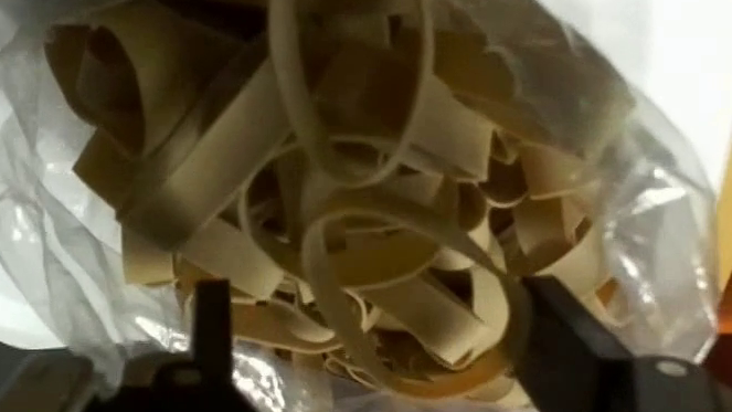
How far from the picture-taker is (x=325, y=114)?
16.0cm

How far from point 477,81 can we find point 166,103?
65mm

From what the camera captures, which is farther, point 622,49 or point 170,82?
point 622,49

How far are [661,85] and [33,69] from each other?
16.8 centimetres

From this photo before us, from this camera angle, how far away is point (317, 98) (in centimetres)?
16.0

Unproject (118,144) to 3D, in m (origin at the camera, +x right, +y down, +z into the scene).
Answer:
(-0.055, -0.014, 0.174)

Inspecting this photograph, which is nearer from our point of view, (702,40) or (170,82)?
(170,82)

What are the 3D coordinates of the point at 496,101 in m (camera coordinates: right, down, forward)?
(0.027, -0.022, 0.178)

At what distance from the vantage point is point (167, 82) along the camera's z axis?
16.7 cm

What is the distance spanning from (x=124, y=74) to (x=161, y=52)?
0.015 meters

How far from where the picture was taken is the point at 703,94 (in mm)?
244

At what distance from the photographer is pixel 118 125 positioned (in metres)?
0.176

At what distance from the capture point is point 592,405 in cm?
13.6

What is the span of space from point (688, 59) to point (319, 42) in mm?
111

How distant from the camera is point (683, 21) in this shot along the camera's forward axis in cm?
21.3

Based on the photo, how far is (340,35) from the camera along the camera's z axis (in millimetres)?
166
